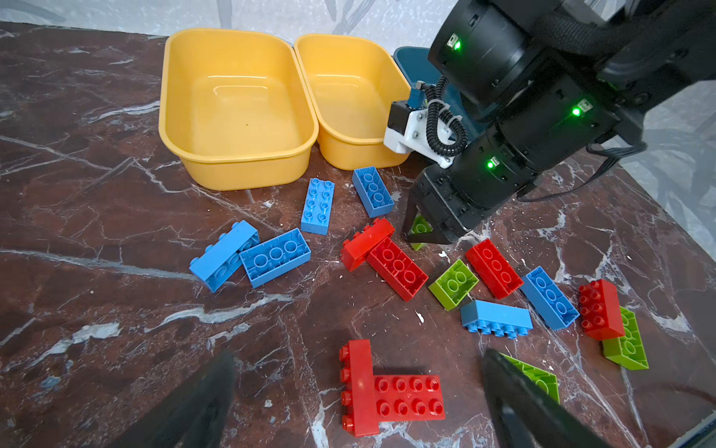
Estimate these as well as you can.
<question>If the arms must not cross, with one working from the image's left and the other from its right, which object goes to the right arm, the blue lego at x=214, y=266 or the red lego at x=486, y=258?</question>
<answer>the red lego</answer>
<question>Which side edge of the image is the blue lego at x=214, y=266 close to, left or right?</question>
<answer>left</answer>
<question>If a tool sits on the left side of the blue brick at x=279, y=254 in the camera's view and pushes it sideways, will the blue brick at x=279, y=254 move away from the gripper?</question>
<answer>no</answer>
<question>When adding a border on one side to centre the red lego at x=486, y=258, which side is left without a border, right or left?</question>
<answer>left</answer>
